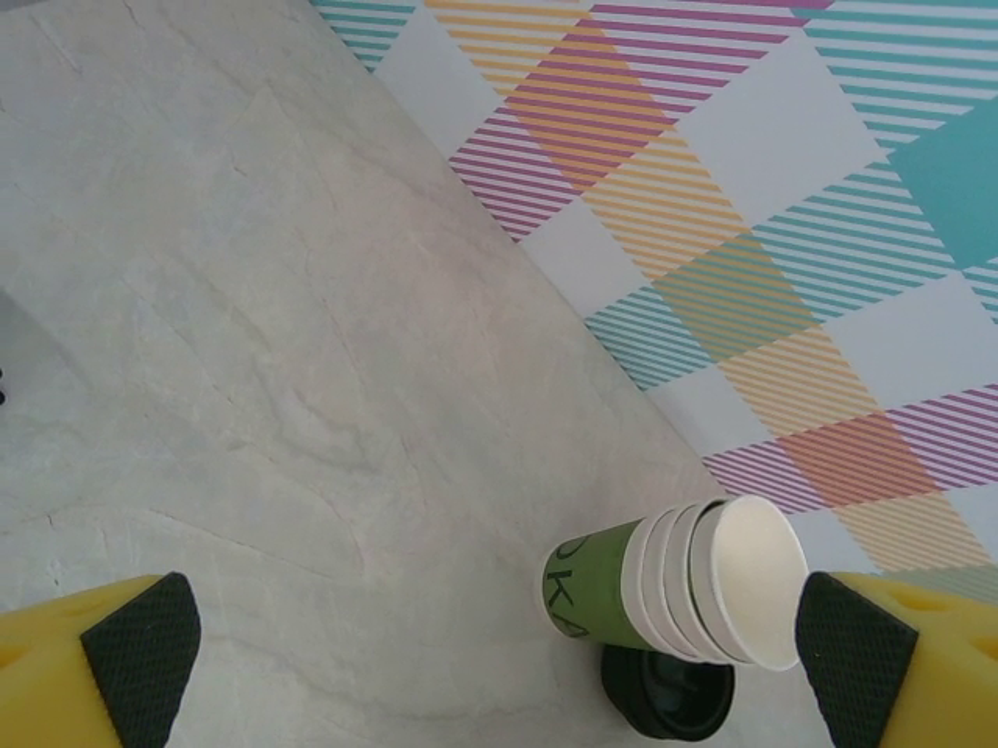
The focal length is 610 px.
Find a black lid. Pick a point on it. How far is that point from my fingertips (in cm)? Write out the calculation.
Where the fingertips would meet: at (495, 607), depth ≈ 9.3 cm
Black lid: at (677, 700), depth ≈ 42.4 cm
Ahead = object depth - fingertip depth = 42.4 - 9.3 = 33.1 cm
Right of the fingertips ≈ 13.0 cm
Down from the fingertips ≈ 19.1 cm
Total distance = sqrt(ahead^2 + right^2 + down^2) = sqrt(33.1^2 + 13.0^2 + 19.1^2) = 40.4 cm
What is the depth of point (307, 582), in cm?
33.4
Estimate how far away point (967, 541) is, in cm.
48.8
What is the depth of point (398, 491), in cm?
38.3
